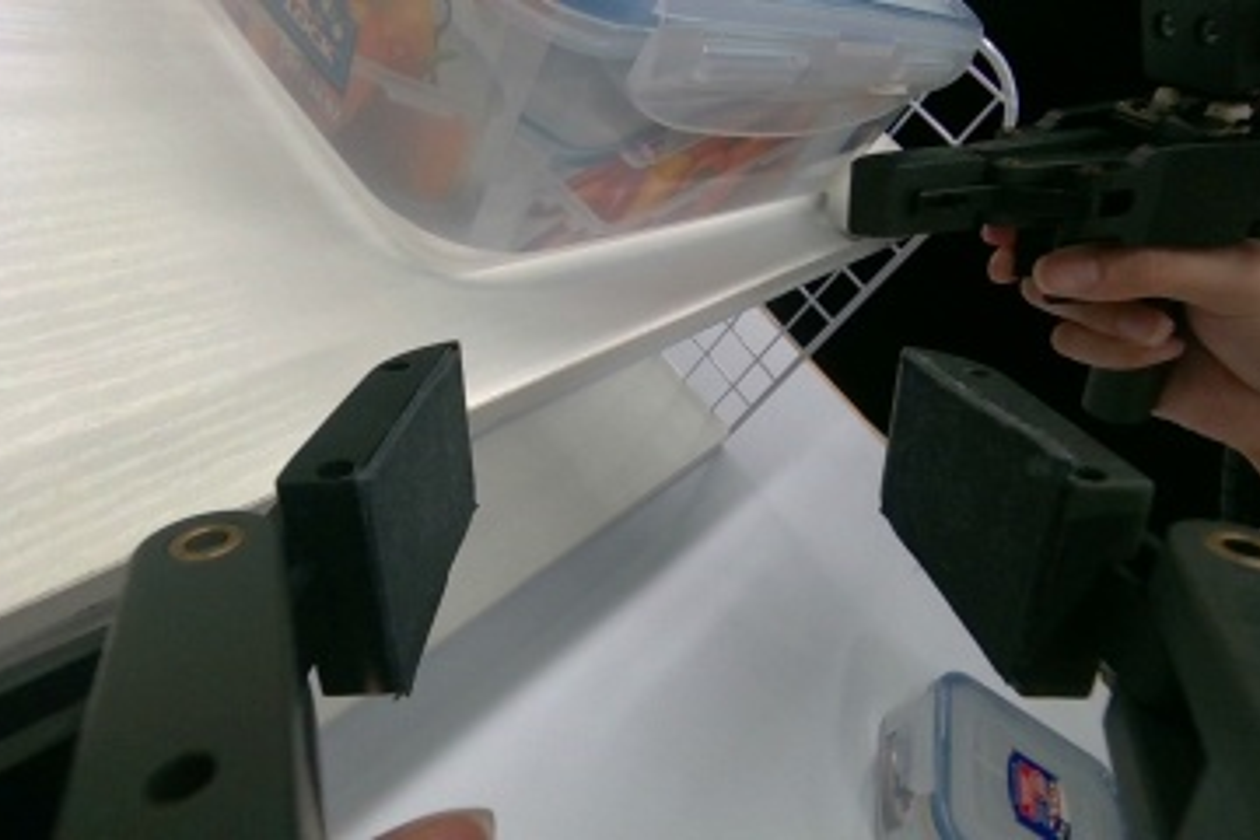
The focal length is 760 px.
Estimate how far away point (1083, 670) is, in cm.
8.3
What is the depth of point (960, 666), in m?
0.47
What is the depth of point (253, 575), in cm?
6.3
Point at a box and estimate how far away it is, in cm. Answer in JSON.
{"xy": [988, 778], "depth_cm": 35.3}
